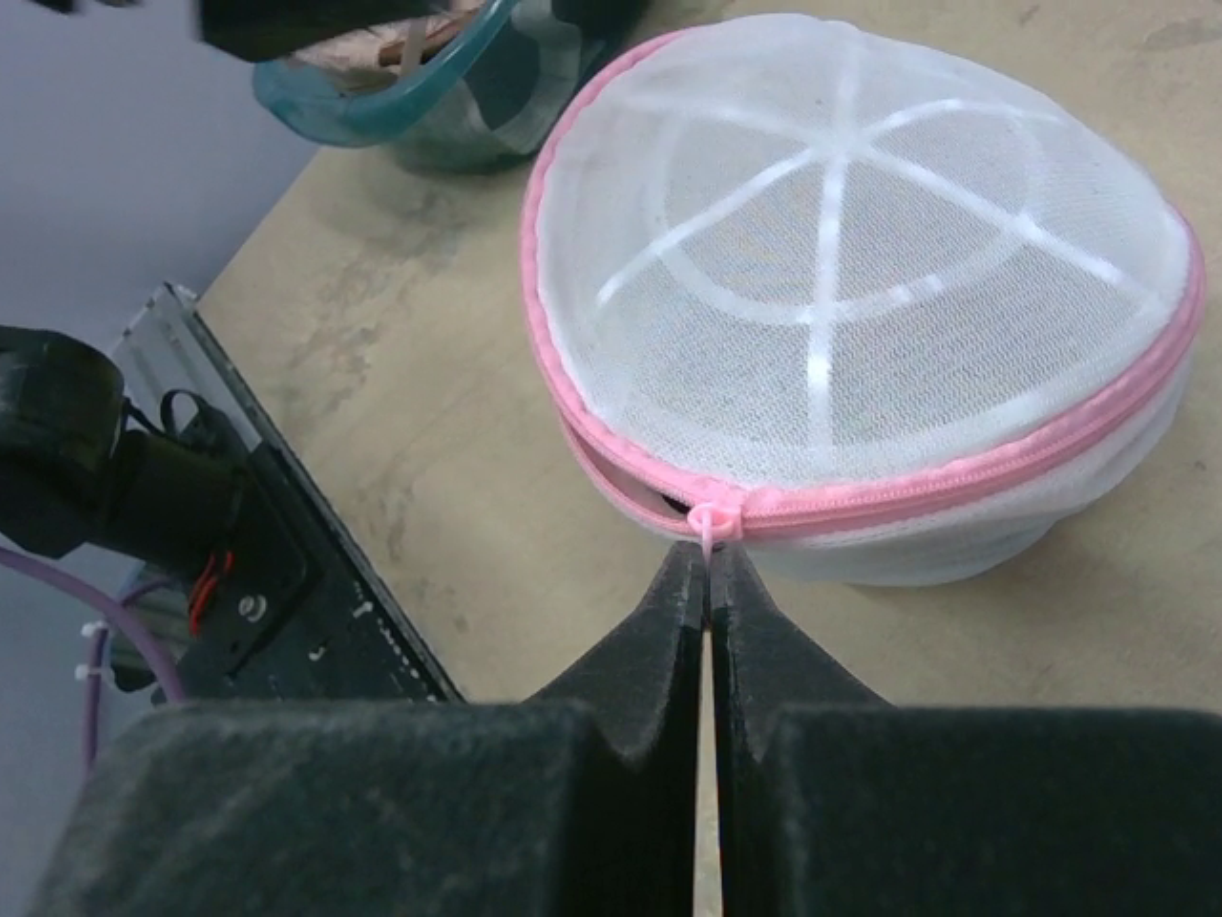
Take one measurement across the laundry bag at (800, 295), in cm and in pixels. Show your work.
Physical span: about 15.0 cm
Edges: (524, 214), (1176, 405)
Span in pixels = sqrt((1176 - 524)^2 + (405 - 214)^2) = 679 px
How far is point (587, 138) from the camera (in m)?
0.205
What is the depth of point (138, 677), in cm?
44.9
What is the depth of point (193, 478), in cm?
42.7
